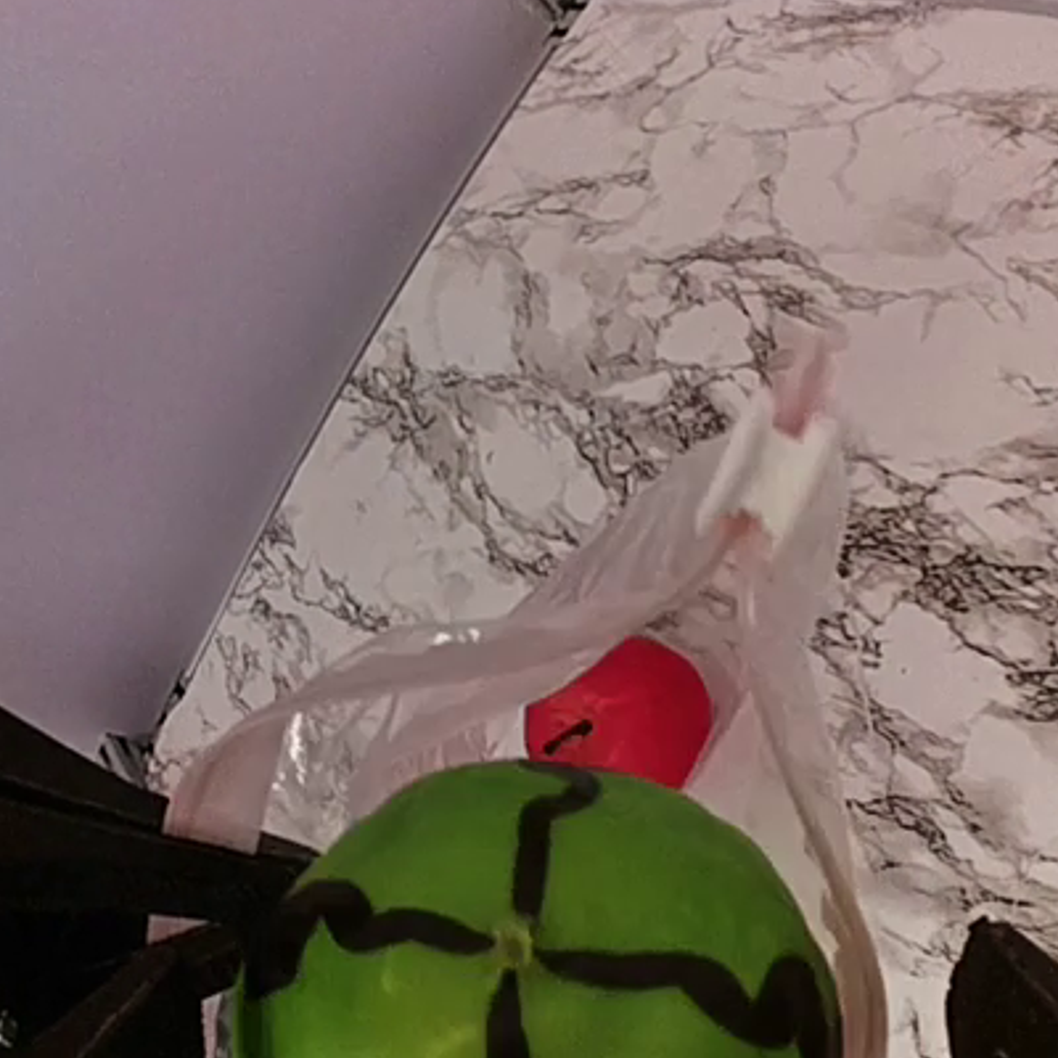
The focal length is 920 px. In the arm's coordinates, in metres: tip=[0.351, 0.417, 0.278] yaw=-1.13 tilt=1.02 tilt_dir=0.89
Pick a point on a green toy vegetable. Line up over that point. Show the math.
Green toy vegetable: pixel (543, 974)
Where the gripper would land: (569, 1005)
Gap right in the image: about 0.002 m
Gap up in the image: about 0.004 m
Image right, in the arm's axes = (cos(yaw), sin(yaw)) = (cos(-1.13), sin(-1.13)) = (0.427, -0.904)
Image up, in the arm's axes = (-sin(yaw), cos(yaw)) = (0.904, 0.427)
Move = gap right * image right + gap up * image up = 0.002 * (0.427, -0.904) + 0.004 * (0.904, 0.427) = (0.004, 0.000) m
Goal = tip + move = (0.351, 0.417) + (0.004, 0.000) = (0.355, 0.417) m
Length of the move = sqrt(0.004^2 + 0.000^2) = 0.004 m
Lined up already (within 0.02 m)? 0.004 < 0.02, so yes
